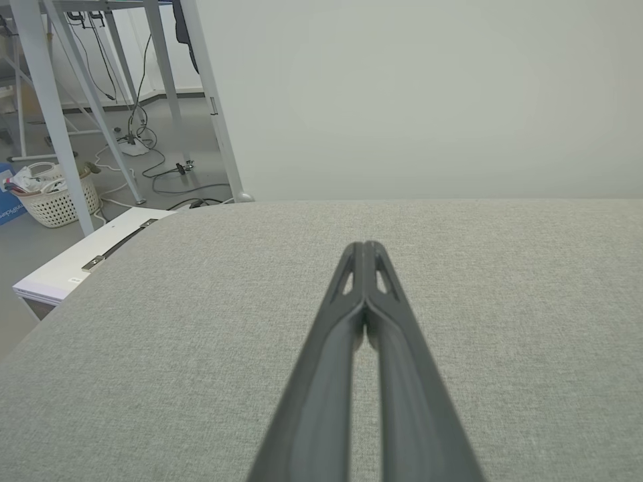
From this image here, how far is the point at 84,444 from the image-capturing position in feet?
0.746

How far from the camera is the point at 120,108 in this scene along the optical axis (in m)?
2.506

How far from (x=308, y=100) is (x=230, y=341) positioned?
0.485 metres

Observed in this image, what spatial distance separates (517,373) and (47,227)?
5.358ft

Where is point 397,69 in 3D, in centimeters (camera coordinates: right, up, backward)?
(13.1, 29.7, -54.1)

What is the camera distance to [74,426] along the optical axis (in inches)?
9.39

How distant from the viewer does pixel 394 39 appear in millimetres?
516

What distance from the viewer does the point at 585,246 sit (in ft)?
1.025

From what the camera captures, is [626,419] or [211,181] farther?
[211,181]

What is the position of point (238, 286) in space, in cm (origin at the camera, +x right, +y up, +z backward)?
(-8.0, -4.4, -33.1)

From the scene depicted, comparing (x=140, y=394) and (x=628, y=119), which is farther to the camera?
(x=628, y=119)

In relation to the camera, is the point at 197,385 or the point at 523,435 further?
the point at 197,385

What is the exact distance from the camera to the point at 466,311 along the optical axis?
0.869 ft

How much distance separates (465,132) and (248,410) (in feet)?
1.870

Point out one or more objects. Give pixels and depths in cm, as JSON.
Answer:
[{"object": "basket", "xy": [56, 198], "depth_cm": 122.9}]

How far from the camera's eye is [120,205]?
134.9cm

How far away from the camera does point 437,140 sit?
23.63 inches

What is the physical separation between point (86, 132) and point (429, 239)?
2703 millimetres
